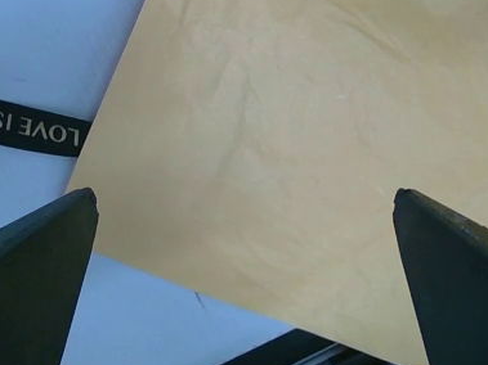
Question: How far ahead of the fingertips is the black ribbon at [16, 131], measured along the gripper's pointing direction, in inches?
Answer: 4.0 in

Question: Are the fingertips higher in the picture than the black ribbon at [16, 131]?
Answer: no

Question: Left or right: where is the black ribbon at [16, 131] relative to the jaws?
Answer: left

